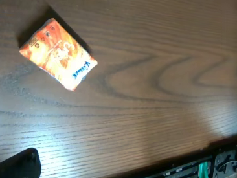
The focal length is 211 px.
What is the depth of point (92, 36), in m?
0.288
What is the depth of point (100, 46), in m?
0.297
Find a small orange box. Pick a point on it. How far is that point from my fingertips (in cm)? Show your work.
Where the fingertips would meet: pixel (137, 160), depth ≈ 9.5 cm
Small orange box: pixel (58, 54), depth ≈ 23.7 cm
Forward = object depth − fingertip depth = 23.7 − 9.5 = 14.2 cm
Right of the fingertips ≈ -9.1 cm
Down from the fingertips ≈ -6.9 cm
Total distance = √(forward² + right² + down²) = √(14.2² + (-9.1)² + (-6.9)²) = 18.2 cm
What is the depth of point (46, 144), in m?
0.281
